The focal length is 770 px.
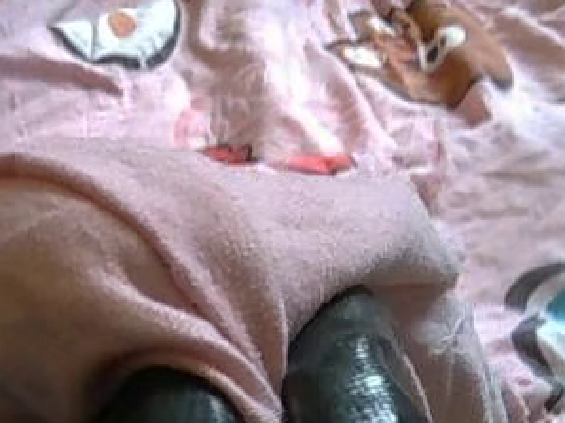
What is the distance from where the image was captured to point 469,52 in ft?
2.417

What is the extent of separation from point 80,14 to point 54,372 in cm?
67.9

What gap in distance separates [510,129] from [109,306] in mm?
481

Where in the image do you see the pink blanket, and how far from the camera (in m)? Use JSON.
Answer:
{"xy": [158, 255], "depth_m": 0.073}

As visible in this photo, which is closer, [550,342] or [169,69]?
[550,342]

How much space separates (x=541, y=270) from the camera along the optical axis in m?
0.402

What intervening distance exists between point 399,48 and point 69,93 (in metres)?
0.349

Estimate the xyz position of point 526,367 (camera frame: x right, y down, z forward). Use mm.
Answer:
(105, 69, 339)

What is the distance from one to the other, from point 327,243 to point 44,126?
1.605ft

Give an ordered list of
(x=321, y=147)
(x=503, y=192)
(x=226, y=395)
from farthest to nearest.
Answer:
(x=321, y=147), (x=503, y=192), (x=226, y=395)

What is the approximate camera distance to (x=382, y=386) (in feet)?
0.218

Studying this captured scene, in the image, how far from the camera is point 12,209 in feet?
0.263

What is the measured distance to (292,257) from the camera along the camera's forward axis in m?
0.081

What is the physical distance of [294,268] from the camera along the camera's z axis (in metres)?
0.080

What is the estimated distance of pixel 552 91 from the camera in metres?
0.727

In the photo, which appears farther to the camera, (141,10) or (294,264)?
(141,10)

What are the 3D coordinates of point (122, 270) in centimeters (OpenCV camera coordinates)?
(-1.6, 0.6, 7.1)

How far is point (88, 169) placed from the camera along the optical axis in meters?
0.081
